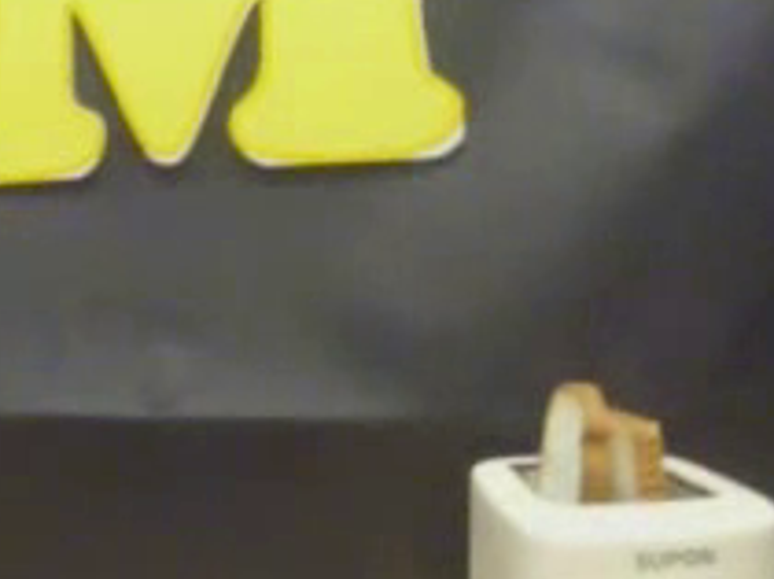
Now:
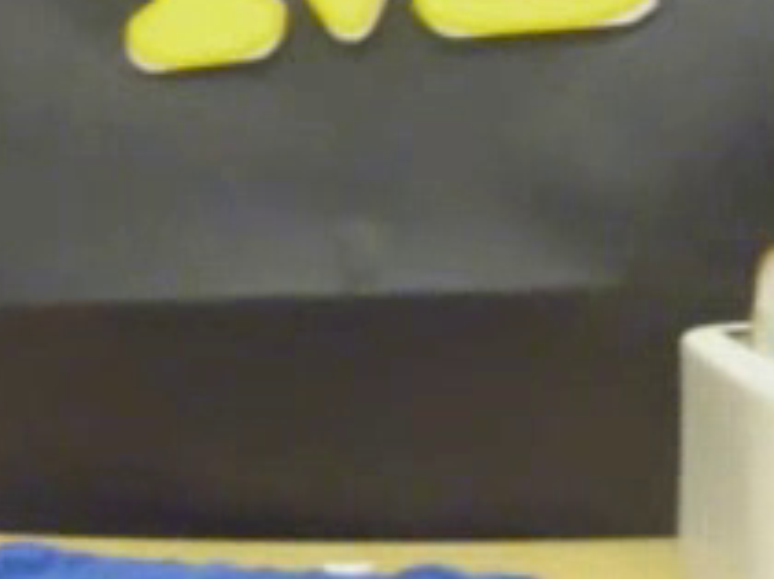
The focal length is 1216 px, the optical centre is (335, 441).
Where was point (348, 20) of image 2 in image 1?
[164, 144]
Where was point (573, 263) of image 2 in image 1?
[370, 393]
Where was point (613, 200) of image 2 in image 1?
[413, 332]
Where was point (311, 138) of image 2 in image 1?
[124, 259]
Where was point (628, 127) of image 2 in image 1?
[431, 260]
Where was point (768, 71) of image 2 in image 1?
[569, 208]
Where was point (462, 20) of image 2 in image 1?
[274, 149]
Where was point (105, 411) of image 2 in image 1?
out of view
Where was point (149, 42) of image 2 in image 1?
out of view
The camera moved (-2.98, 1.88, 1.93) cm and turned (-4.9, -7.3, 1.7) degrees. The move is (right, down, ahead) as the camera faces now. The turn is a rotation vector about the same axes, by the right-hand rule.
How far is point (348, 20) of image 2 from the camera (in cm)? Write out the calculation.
Same point in image 1: (164, 144)
Lens distortion: too large to triangulate
Depth by eye: about 76.0 cm
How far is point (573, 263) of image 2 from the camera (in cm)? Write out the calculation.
Same point in image 1: (370, 393)
Lens distortion: too large to triangulate
Depth by eye: about 74.1 cm
